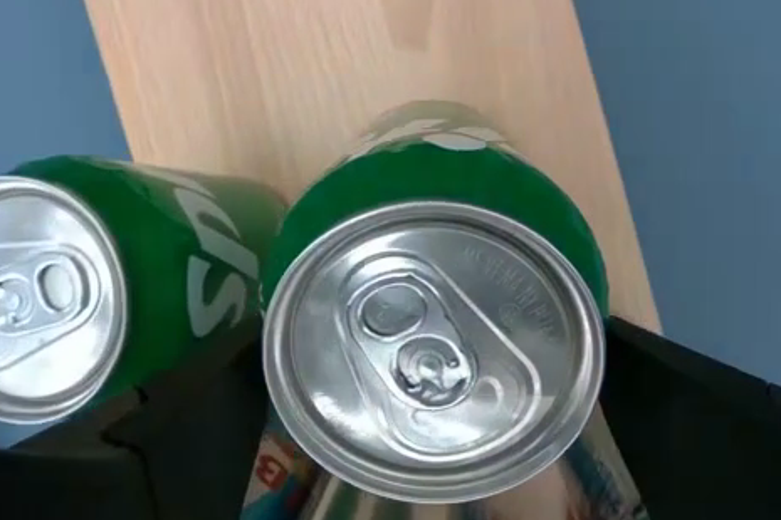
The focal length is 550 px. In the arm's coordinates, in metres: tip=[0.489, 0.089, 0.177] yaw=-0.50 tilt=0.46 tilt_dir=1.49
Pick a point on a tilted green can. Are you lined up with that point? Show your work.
Tilted green can: at (427, 343)
Spot straight below the gripper: (433, 341)
Offset right in the picture ≈ 0.001 m
Offset up in the picture ≈ 0.002 m
Picture right, in the arm's axes = (cos(yaw), sin(yaw)) = (cos(-0.50), sin(-0.50)) = (0.878, -0.479)
Picture up, in the arm's axes = (-sin(yaw), cos(yaw)) = (0.479, 0.878)
Move = offset right × picture right + offset up × picture up = 0.001 × (0.878, -0.479) + 0.002 × (0.479, 0.878) = (0.002, 0.001) m
Goal = tip + move = (0.489, 0.089) + (0.002, 0.001) = (0.491, 0.090) m
Length of the move = √(0.002² + 0.001²) = 0.002 m
Lined up (within 0.02 m)? 0.002 < 0.02, so yes
